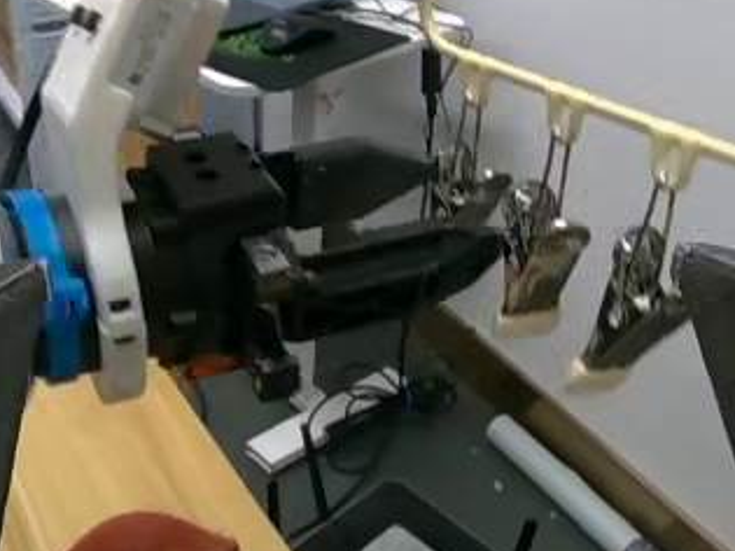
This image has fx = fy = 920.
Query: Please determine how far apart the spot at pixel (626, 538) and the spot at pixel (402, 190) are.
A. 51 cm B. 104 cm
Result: B. 104 cm
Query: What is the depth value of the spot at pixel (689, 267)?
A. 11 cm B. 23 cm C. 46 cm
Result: A. 11 cm
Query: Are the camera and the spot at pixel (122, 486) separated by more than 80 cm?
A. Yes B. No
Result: B. No
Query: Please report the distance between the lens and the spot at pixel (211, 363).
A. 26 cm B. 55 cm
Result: A. 26 cm
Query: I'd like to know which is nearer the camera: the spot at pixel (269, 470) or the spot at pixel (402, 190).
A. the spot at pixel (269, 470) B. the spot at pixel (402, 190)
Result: B. the spot at pixel (402, 190)
